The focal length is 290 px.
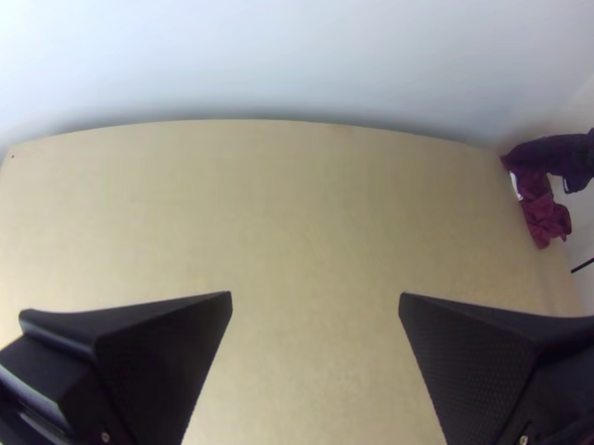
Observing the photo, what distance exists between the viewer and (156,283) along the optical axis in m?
0.272

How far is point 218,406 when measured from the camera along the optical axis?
22.7cm

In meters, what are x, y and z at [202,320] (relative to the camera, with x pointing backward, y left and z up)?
(-0.084, 0.031, -0.031)

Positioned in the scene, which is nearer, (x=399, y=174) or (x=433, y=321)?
(x=433, y=321)

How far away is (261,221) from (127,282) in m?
0.173

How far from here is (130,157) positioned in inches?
13.28

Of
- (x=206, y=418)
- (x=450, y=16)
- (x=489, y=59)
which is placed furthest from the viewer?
(x=489, y=59)

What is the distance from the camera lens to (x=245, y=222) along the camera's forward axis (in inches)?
13.18

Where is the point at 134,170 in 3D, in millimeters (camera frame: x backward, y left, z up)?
(-329, 216, 69)

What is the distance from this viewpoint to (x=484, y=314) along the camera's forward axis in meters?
0.059

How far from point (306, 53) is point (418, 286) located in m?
0.422

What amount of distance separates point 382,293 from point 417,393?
0.447 ft

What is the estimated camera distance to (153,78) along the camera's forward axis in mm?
409

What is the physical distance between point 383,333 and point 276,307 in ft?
0.425

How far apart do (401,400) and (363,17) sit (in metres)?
0.570

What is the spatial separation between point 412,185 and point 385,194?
6.6cm

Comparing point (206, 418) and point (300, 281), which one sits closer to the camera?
point (206, 418)

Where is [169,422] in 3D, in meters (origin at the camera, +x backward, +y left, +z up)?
(-0.058, 0.036, -0.054)

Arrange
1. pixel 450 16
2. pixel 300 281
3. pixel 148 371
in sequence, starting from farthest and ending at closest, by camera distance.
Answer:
1. pixel 450 16
2. pixel 300 281
3. pixel 148 371

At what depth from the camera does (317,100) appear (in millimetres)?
540

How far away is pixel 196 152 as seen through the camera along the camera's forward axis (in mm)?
368

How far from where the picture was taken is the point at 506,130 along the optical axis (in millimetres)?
733

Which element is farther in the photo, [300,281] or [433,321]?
[300,281]
